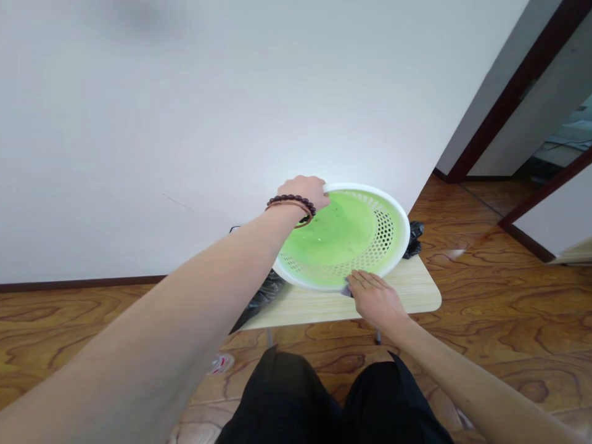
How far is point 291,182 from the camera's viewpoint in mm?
305

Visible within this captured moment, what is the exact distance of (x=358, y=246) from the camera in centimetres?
53.2

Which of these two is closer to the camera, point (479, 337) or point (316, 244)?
point (316, 244)

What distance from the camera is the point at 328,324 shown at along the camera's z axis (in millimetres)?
815

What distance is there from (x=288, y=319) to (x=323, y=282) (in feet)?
0.466

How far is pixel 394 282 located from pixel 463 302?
71.0 cm

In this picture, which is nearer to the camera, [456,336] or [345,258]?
[345,258]

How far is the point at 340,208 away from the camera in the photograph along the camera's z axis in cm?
62.6

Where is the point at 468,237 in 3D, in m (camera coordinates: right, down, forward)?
(1.214, 0.147, 1.159)

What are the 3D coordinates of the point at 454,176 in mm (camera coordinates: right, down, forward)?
(1627, -636, 1730)

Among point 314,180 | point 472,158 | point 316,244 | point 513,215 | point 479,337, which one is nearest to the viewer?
point 314,180

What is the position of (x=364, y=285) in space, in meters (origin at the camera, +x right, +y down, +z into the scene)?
(0.124, 0.156, 0.338)

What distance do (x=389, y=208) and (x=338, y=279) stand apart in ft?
0.748

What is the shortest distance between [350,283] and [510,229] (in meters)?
1.656

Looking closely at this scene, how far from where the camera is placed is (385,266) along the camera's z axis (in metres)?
0.381

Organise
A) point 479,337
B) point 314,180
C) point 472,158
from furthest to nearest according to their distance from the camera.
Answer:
point 472,158
point 479,337
point 314,180

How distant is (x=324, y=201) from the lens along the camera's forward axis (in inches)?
11.98

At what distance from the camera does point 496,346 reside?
2.123 feet

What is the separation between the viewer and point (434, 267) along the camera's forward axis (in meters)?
0.974

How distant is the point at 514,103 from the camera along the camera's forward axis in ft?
3.466

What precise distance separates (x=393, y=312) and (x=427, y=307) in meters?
0.246

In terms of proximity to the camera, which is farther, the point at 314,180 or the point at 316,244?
the point at 316,244

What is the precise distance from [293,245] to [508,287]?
124.5 centimetres
